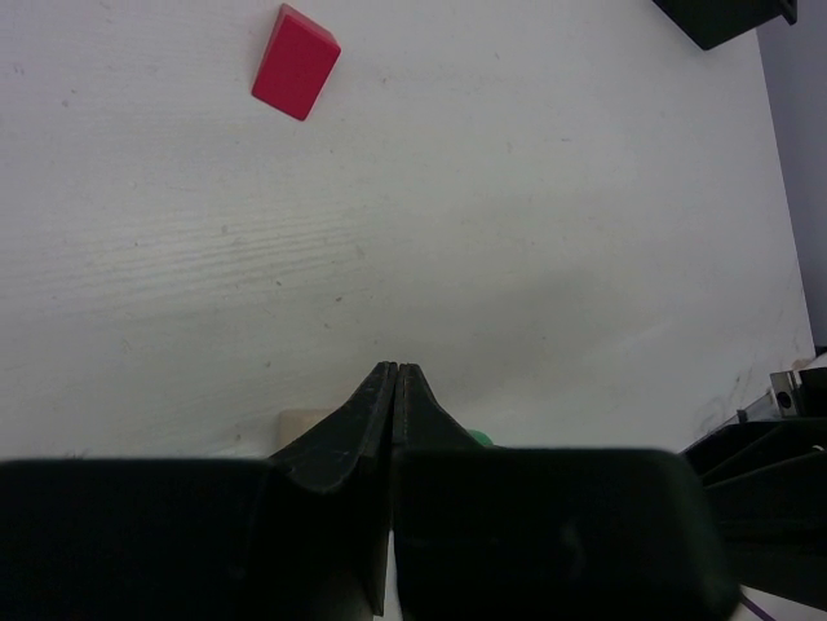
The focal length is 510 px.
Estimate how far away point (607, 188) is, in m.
0.41
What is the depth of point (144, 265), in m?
0.21
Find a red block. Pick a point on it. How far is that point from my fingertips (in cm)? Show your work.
Where the fingertips would meet: pixel (393, 398), depth ≈ 14.8 cm
Red block: pixel (303, 52), depth ≈ 24.2 cm
Forward = object depth - fingertip depth = 24.2 - 14.8 = 9.4 cm
Right of the fingertips ≈ -4.9 cm
Down from the fingertips ≈ -15.1 cm
Straight-line distance = √(forward² + right² + down²) = √(9.4² + (-4.9)² + (-15.1)²) = 18.4 cm
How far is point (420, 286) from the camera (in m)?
0.30
